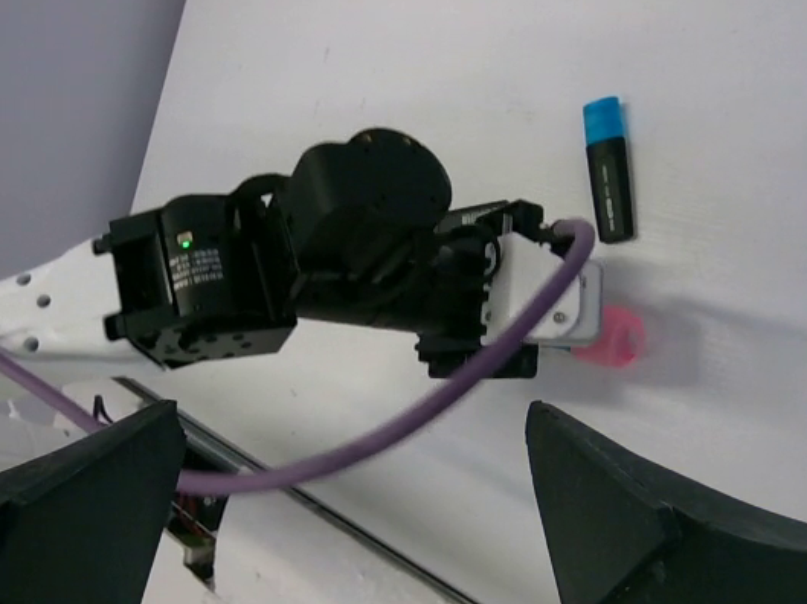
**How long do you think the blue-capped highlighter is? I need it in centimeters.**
Looks like 10.7 cm.

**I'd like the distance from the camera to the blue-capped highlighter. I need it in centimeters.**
About 42.9 cm from the camera.

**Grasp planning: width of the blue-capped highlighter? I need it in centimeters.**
Roughly 2.8 cm.

